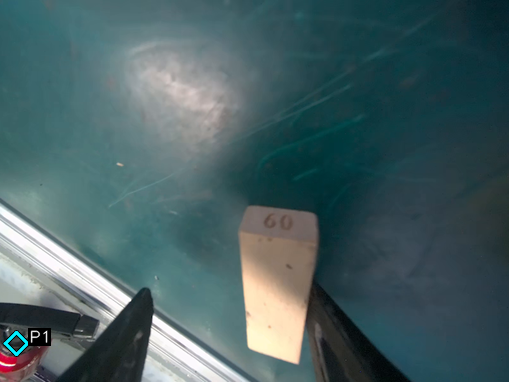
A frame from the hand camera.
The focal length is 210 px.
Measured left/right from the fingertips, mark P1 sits 7 in to the left.
